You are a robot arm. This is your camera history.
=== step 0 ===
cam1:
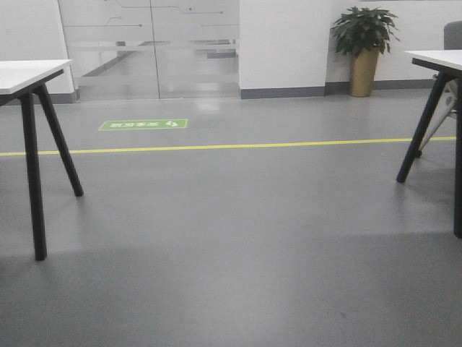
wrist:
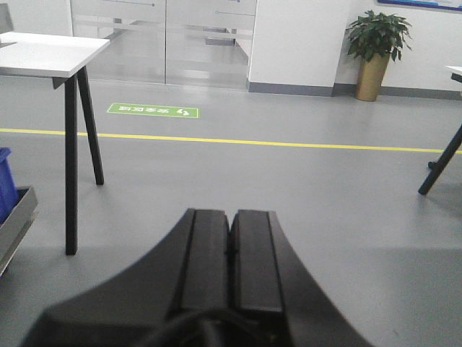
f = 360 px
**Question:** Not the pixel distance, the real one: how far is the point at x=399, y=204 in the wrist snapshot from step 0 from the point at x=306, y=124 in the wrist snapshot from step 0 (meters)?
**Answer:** 1.25 m

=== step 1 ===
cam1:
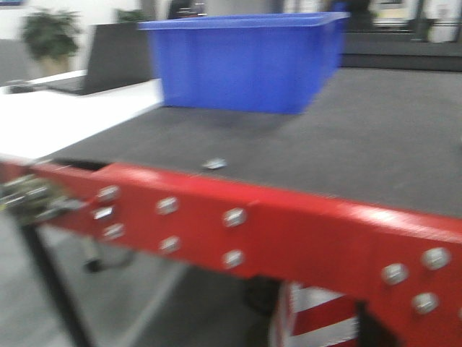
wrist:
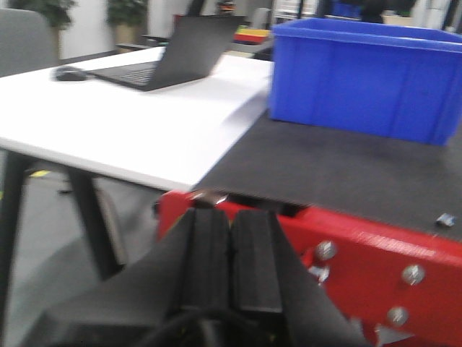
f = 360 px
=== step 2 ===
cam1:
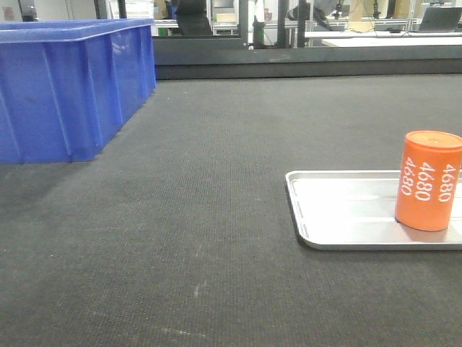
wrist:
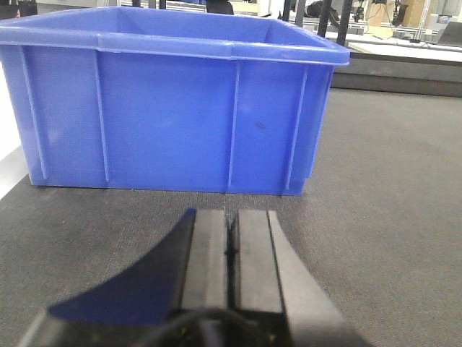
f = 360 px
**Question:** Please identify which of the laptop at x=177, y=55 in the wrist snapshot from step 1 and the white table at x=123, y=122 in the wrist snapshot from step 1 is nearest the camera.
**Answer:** the white table

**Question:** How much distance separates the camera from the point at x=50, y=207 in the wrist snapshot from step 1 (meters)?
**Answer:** 1.75 m

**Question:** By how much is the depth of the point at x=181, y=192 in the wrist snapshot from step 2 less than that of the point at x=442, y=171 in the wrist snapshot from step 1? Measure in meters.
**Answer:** 0.14 m

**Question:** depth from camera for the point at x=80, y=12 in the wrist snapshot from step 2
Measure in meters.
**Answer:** 0.49 m

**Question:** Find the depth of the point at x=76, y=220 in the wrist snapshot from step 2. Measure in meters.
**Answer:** 0.35 m

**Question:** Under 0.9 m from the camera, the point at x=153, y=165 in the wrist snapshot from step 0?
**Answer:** no

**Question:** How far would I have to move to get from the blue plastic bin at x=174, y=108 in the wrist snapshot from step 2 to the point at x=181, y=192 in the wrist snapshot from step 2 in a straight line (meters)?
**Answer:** 0.10 m

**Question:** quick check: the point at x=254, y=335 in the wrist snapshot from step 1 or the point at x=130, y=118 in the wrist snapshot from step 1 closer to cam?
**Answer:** the point at x=254, y=335 in the wrist snapshot from step 1

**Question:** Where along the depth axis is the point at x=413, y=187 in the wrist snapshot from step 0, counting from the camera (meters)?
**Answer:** 2.17 m

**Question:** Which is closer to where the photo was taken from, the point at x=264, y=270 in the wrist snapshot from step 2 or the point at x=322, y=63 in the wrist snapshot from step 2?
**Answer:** the point at x=264, y=270 in the wrist snapshot from step 2

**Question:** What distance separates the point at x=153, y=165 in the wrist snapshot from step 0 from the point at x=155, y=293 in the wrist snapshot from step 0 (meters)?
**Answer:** 2.11 m

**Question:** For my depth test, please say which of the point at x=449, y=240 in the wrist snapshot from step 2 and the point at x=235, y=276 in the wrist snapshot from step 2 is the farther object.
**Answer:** the point at x=449, y=240 in the wrist snapshot from step 2

